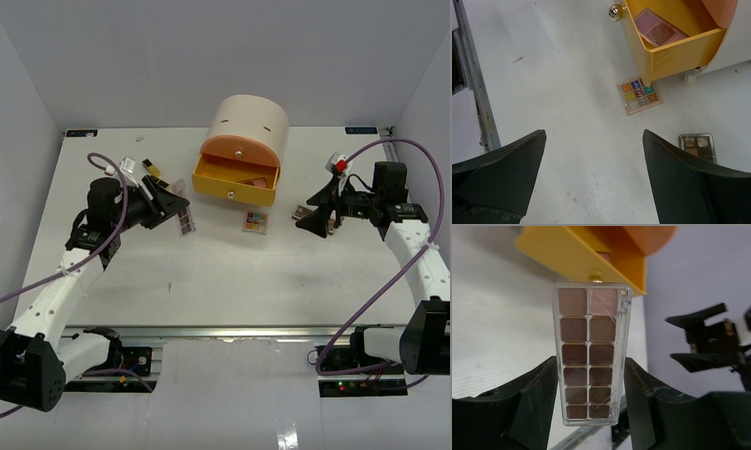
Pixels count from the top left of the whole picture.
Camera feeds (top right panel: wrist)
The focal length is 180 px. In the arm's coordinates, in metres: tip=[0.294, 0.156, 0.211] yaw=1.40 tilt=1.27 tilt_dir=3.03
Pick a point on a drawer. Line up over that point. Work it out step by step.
Drawer: pixel (671, 56)
Spot straight below the gripper: (617, 163)
Gap right in the image ≈ 0.080 m
Gap up in the image ≈ 0.097 m
Image right, in the arm's axes = (cos(yaw), sin(yaw)) = (cos(1.40), sin(1.40)) = (0.170, 0.985)
Image up, in the arm's axes = (-sin(yaw), cos(yaw)) = (-0.985, 0.170)
Move = gap right × image right + gap up × image up = 0.080 × (0.170, 0.985) + 0.097 × (-0.985, 0.170) = (-0.082, 0.095) m
Target = tip + move = (0.294, 0.156) + (-0.082, 0.095) = (0.212, 0.251) m
Length of the move = √((-0.082)² + 0.095²) = 0.125 m
Lined up already (within 0.02 m)? 0.125 ≥ 0.02, so no
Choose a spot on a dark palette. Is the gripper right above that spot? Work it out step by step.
Dark palette: pixel (698, 145)
Spot straight below the gripper: (617, 163)
Gap right in the image ≈ 0.138 m
Gap up in the image ≈ 0.026 m
Image right, in the arm's axes = (cos(yaw), sin(yaw)) = (cos(1.40), sin(1.40)) = (0.170, 0.985)
Image up, in the arm's axes = (-sin(yaw), cos(yaw)) = (-0.985, 0.170)
Move = gap right × image right + gap up × image up = 0.138 × (0.170, 0.985) + 0.026 × (-0.985, 0.170) = (-0.002, 0.140) m
Target = tip + move = (0.294, 0.156) + (-0.002, 0.140) = (0.292, 0.296) m
Length of the move = √((-0.002)² + 0.140²) = 0.140 m
Lined up (within 0.02 m)? 0.140 ≥ 0.02, so no
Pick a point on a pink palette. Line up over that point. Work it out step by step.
Pink palette: pixel (660, 29)
Spot straight below the gripper: (617, 163)
Gap right in the image ≈ 0.080 m
Gap up in the image ≈ 0.181 m
Image right, in the arm's axes = (cos(yaw), sin(yaw)) = (cos(1.40), sin(1.40)) = (0.170, 0.985)
Image up, in the arm's axes = (-sin(yaw), cos(yaw)) = (-0.985, 0.170)
Move = gap right × image right + gap up × image up = 0.080 × (0.170, 0.985) + 0.181 × (-0.985, 0.170) = (-0.165, 0.110) m
Target = tip + move = (0.294, 0.156) + (-0.165, 0.110) = (0.129, 0.266) m
Length of the move = √((-0.165)² + 0.110²) = 0.198 m
Lined up already (within 0.02 m)? 0.198 ≥ 0.02, so no
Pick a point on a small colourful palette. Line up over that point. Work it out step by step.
Small colourful palette: pixel (638, 95)
Spot straight below the gripper: (617, 163)
Gap right in the image ≈ 0.045 m
Gap up in the image ≈ 0.127 m
Image right, in the arm's axes = (cos(yaw), sin(yaw)) = (cos(1.40), sin(1.40)) = (0.170, 0.985)
Image up, in the arm's axes = (-sin(yaw), cos(yaw)) = (-0.985, 0.170)
Move = gap right × image right + gap up × image up = 0.045 × (0.170, 0.985) + 0.127 × (-0.985, 0.170) = (-0.117, 0.066) m
Target = tip + move = (0.294, 0.156) + (-0.117, 0.066) = (0.177, 0.222) m
Length of the move = √((-0.117)² + 0.066²) = 0.134 m
Lined up already (within 0.02 m)? 0.134 ≥ 0.02, so no
